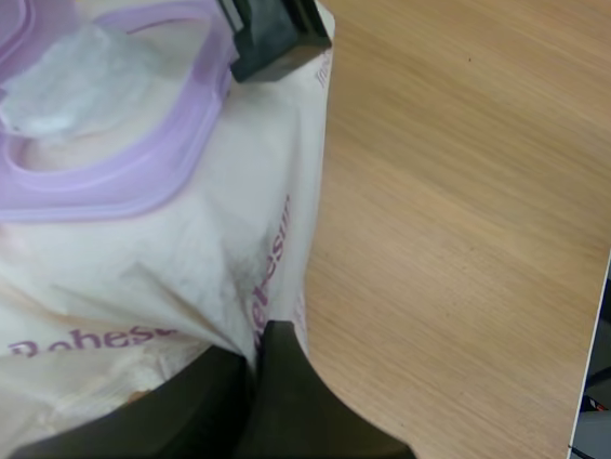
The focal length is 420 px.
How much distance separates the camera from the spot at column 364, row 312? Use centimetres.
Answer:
20.1 centimetres.
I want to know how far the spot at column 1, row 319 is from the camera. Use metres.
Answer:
0.125 metres.
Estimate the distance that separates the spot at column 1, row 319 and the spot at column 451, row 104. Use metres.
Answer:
0.258 metres.
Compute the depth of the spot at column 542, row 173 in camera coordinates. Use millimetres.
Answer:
256 millimetres.
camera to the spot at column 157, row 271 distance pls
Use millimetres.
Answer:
109 millimetres.
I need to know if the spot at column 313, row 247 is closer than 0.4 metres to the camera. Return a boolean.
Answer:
True
